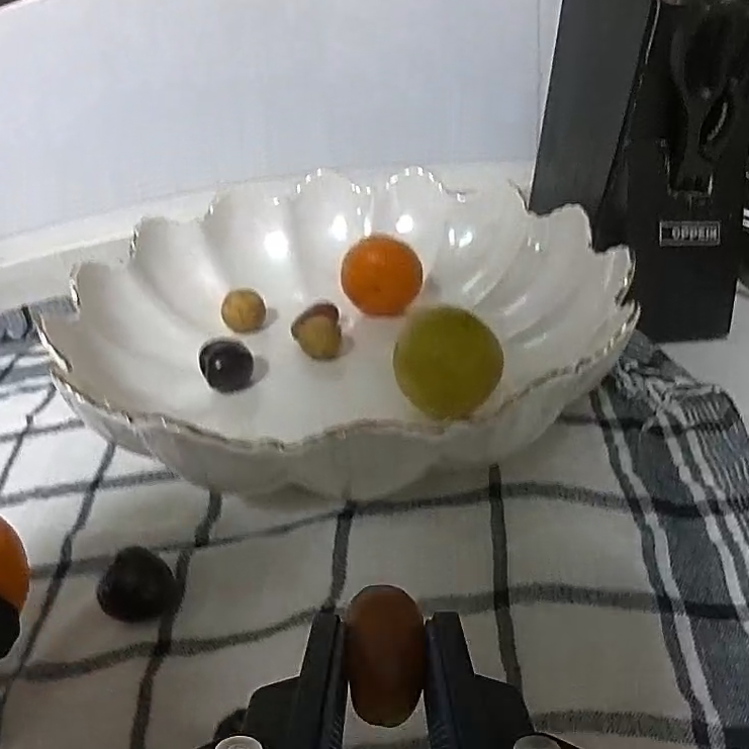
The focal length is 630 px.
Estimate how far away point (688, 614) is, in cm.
20.1
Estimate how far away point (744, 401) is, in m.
0.30
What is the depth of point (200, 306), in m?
0.36
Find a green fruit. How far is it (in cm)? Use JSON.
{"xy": [445, 358], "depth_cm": 25.7}
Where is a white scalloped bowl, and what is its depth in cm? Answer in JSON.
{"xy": [350, 399], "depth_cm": 29.7}
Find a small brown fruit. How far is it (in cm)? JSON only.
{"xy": [383, 645], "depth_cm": 12.1}
